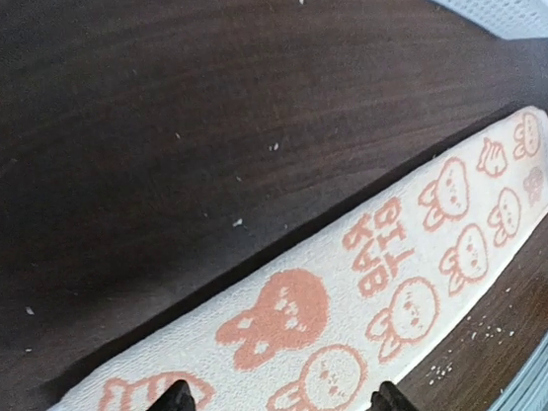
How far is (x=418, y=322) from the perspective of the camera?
21.0cm

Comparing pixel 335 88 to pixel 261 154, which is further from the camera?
pixel 335 88

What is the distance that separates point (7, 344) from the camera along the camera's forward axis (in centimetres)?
12.4

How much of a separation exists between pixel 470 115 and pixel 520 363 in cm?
28.6

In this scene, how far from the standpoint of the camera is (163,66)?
16.6 centimetres

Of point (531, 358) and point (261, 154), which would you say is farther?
point (531, 358)

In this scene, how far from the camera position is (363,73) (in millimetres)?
216

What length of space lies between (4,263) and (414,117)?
279mm

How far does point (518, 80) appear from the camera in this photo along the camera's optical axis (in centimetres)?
31.2

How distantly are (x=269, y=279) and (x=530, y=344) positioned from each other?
0.355m

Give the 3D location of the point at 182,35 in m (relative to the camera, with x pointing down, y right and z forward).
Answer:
(-0.099, -0.053, 0.171)

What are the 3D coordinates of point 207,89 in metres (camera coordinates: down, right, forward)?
(-0.064, -0.037, 0.175)

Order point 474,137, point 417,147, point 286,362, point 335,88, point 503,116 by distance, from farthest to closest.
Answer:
point 503,116
point 474,137
point 417,147
point 335,88
point 286,362

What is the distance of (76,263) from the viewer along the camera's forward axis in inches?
5.64

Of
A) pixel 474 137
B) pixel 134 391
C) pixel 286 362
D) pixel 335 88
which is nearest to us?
pixel 134 391

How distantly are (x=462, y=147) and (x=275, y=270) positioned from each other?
186 millimetres

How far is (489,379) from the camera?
0.255 m

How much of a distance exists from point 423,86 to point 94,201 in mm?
245

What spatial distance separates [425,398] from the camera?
8.64 inches

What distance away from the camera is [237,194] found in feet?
0.580

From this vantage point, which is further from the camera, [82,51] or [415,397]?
[415,397]

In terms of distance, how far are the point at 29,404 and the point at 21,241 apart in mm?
89

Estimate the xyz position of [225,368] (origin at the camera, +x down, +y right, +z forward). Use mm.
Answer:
(85, -26, 159)
